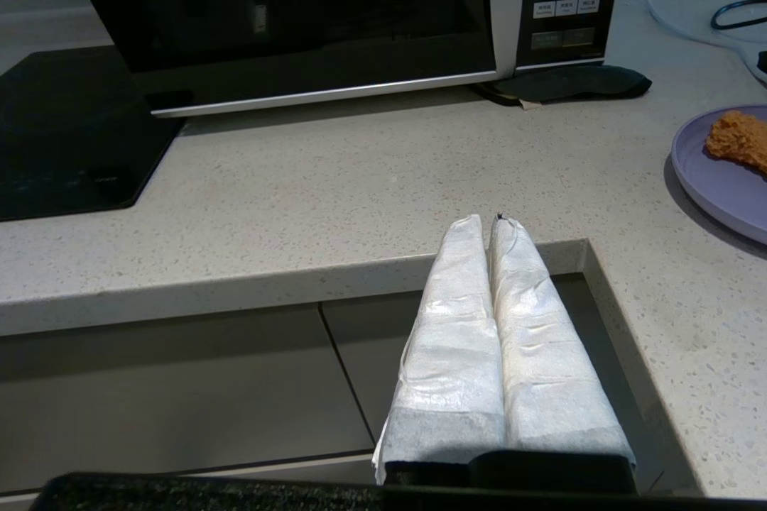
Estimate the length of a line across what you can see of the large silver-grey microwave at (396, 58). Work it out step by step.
True size ≈ 48.4 cm
Edges: (122, 58), (603, 58)
Apparent size = 603 − 122 = 481 px
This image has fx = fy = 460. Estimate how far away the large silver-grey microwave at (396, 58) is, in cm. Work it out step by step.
Depth = focal length × true size / apparent size = 460 × 48.4 / 481 = 46.3 cm
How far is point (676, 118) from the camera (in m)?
0.440
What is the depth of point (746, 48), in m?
0.539
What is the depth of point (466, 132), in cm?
45.8
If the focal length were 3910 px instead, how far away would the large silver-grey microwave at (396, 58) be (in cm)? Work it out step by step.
Depth = focal length × true size / apparent size = 3910 × 48.4 / 481 = 393.4 cm
